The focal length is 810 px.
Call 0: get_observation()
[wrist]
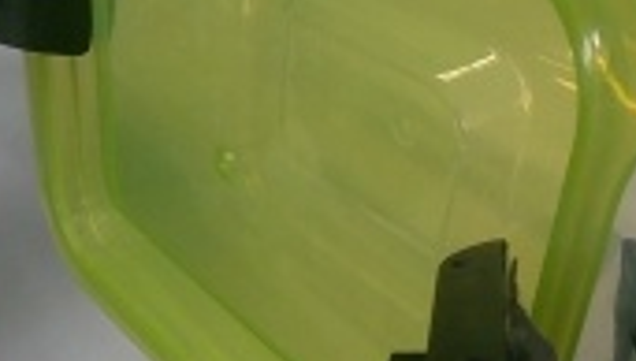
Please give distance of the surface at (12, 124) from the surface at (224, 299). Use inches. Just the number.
8

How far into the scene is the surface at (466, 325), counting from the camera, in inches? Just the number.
3

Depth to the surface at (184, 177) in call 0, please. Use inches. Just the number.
8

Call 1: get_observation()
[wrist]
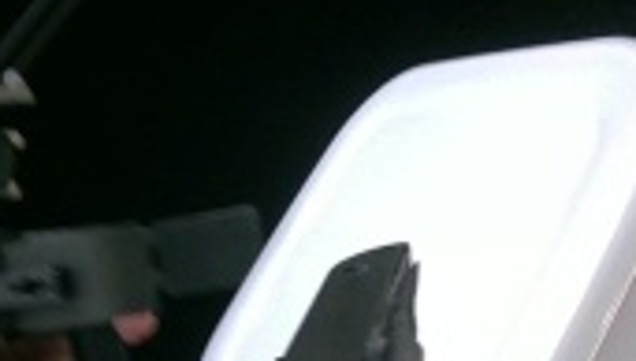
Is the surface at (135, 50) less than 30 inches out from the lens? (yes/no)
No.

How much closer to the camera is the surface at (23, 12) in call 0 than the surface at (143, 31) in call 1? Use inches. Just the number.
37

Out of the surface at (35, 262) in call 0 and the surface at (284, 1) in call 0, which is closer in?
surface at (284, 1) in call 0

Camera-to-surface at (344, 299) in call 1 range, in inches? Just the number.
4

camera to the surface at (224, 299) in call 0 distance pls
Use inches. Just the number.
8

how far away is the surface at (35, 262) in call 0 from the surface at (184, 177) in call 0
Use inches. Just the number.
5

